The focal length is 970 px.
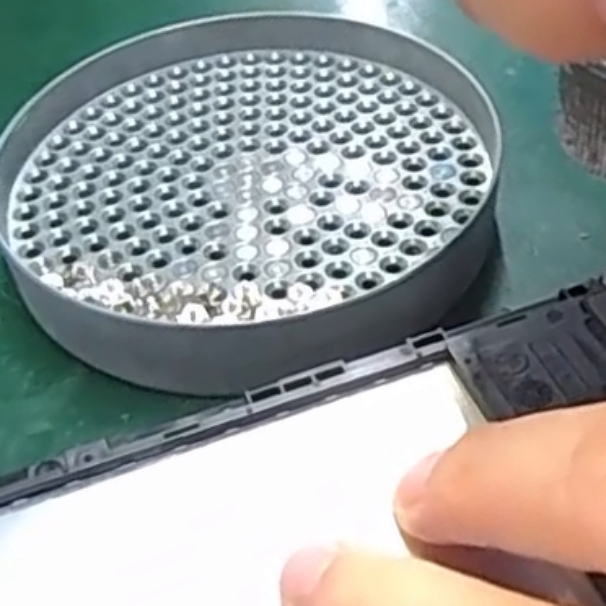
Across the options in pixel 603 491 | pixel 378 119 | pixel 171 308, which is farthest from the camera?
pixel 378 119

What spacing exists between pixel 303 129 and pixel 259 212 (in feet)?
0.106

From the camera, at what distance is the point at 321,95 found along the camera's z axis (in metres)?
0.247

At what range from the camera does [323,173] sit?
0.735ft

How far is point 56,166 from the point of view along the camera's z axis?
0.233 m

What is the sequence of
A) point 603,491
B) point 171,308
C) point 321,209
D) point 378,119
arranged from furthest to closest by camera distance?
point 378,119 > point 321,209 > point 171,308 > point 603,491

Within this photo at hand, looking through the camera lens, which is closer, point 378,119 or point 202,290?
point 202,290

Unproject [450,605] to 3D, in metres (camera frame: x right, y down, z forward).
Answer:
(0.017, 0.034, 0.110)

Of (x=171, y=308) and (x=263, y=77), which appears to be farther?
(x=263, y=77)

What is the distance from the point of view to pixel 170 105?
0.249 meters

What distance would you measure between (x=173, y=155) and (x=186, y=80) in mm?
33

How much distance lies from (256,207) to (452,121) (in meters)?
0.055

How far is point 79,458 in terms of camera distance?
0.151m

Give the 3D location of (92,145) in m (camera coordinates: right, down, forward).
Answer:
(-0.052, -0.039, 0.238)

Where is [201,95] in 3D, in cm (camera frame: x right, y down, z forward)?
(-2.7, -5.4, 25.1)

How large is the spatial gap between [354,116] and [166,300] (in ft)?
0.244

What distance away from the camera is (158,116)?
9.67 inches

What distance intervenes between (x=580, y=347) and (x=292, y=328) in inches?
2.02

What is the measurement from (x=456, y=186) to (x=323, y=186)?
0.030 meters

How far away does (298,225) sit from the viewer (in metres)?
0.212

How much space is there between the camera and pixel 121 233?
0.214m

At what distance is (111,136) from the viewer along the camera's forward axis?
241 millimetres

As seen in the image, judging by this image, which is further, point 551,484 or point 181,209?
point 181,209
